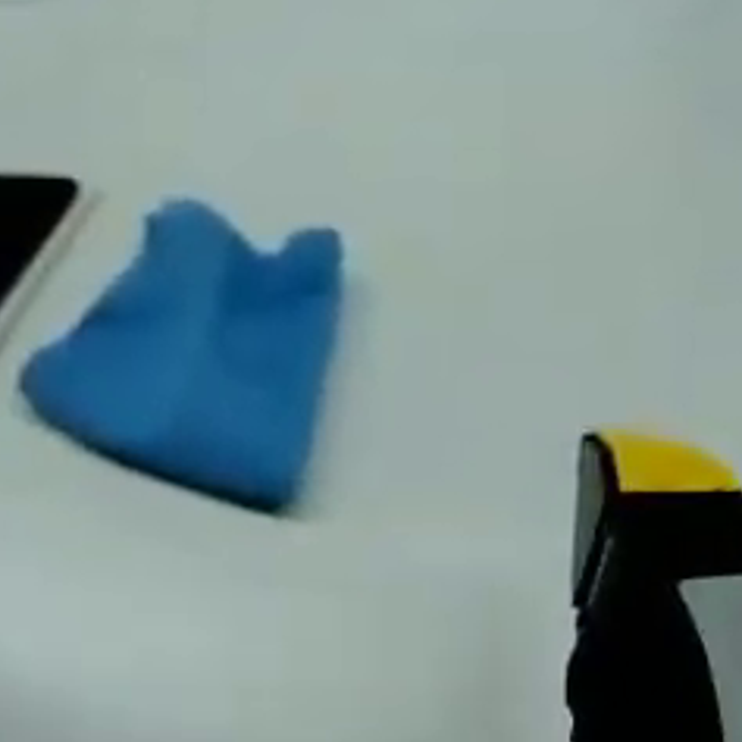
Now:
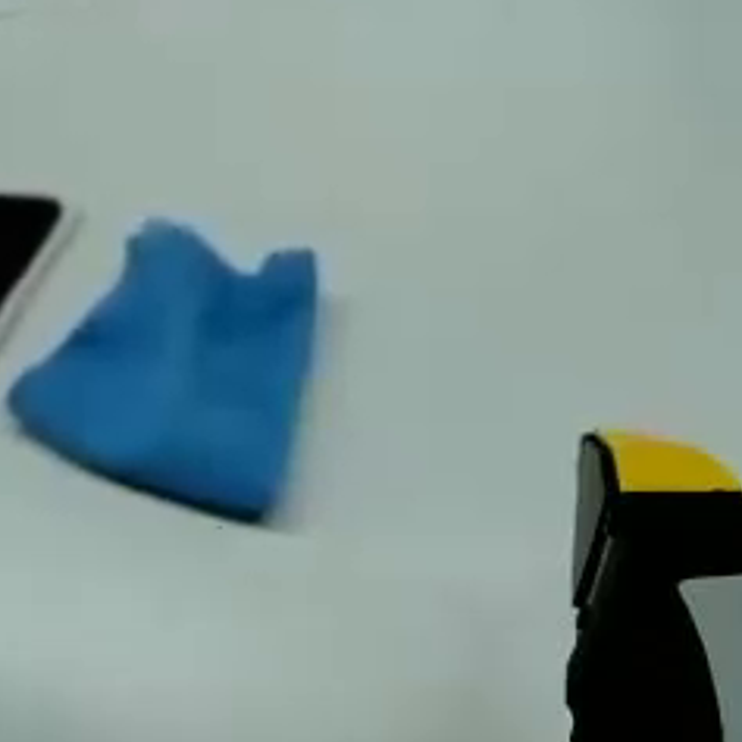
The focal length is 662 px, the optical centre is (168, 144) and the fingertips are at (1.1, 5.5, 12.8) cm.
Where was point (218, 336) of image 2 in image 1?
[238, 317]
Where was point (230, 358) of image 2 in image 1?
[250, 340]
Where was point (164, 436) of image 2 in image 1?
[180, 420]
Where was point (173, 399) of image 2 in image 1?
[190, 382]
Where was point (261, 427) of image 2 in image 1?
[281, 412]
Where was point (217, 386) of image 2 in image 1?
[237, 369]
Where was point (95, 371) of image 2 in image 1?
[110, 352]
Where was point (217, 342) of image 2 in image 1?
[237, 323]
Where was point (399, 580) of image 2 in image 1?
[420, 573]
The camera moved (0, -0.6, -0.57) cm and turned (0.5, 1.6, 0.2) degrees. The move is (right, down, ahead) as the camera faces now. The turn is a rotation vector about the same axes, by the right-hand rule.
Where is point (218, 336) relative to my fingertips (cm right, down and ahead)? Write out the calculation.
Match in image 1: (238, 317)
Lens distortion: too large to triangulate
Estimated depth ~ 21.7 cm
Right of the camera ~ 1.7 cm
Down from the camera ~ 6.5 cm
Offset = (right, down, depth) - fingertips = (1.7, 6.5, 21.7) - (1.1, 5.5, 12.8) = (0.6, 1.0, 8.9) cm
Between the fingers? no
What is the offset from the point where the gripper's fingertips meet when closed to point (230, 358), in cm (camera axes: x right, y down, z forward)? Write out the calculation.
Match in image 1: (250, 340)
Lens distortion: small
Without the rotation = (250, 340) rotated by (-0.5, -1.6, -0.2) degrees = (232, 345)
Shift in y = 345 - 358 = -13 px
Pixels from centre = 345 - 144 = 201 px
Depth = (focal length * move down - pixels from centre * move ahead) / shift = (662 * (-0.6) - 201 * (-0.57)) / (-13) = (-397.2 - (-114.57)) / (-13) = -282.63 / (-13) = 21.7 cm
Right of the camera ~ 2.1 cm
Down from the camera ~ 7.3 cm
Offset = (right, down, depth) - fingertips = (2.1, 7.3, 21.7) - (1.1, 5.5, 12.8) = (1.0, 1.8, 8.9) cm
Between the fingers? no
